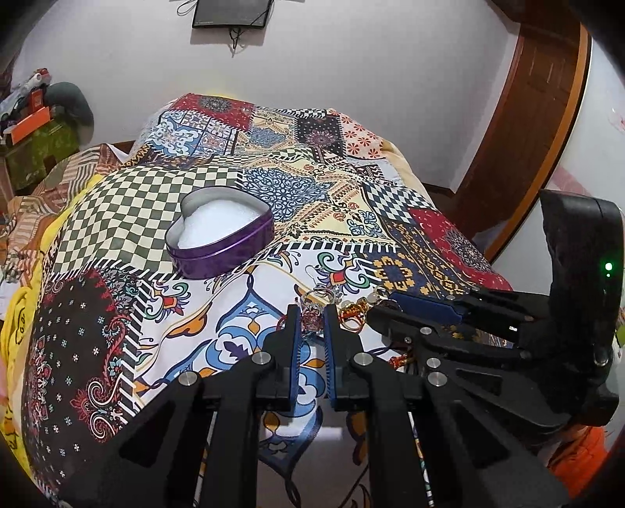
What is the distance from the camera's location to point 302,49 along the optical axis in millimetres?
999

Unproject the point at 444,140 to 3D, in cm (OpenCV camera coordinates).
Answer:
(109.1, -92.9, 162.2)

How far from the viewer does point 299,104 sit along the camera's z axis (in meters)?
1.260

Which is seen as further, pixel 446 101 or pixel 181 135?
pixel 446 101

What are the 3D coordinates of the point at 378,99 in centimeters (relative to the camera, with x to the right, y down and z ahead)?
(43.2, -100.9, 131.2)

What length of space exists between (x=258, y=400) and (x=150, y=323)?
0.135 meters

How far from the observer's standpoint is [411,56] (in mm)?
1085

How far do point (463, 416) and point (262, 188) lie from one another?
31.0cm

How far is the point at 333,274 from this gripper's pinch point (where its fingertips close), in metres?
0.067

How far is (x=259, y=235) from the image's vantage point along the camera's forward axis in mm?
210

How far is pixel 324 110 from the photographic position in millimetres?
724

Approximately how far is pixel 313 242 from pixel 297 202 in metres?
0.099

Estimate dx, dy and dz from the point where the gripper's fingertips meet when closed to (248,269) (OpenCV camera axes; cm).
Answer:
(-5.2, -2.1, 5.8)

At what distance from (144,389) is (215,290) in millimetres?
97

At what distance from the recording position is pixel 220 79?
1024 millimetres

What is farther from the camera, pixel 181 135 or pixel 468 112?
pixel 468 112

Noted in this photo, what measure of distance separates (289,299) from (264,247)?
0.243ft

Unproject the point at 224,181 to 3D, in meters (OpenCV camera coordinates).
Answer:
(-0.116, -0.091, 0.289)

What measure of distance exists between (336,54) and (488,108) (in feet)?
4.729

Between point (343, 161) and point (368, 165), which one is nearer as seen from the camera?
point (343, 161)

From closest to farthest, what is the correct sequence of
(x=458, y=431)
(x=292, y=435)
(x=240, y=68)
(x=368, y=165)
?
(x=458, y=431)
(x=292, y=435)
(x=368, y=165)
(x=240, y=68)

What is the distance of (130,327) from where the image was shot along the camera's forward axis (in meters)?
0.132

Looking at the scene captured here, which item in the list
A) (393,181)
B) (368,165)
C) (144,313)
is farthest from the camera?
(368,165)

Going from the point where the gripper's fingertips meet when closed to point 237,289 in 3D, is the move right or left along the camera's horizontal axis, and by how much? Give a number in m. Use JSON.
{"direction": "left", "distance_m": 0.054}

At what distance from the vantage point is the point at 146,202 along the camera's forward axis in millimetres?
232

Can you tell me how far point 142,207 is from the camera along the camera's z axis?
225 mm

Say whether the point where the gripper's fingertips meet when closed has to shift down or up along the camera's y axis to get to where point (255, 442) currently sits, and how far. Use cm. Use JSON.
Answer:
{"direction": "down", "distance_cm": 1.7}
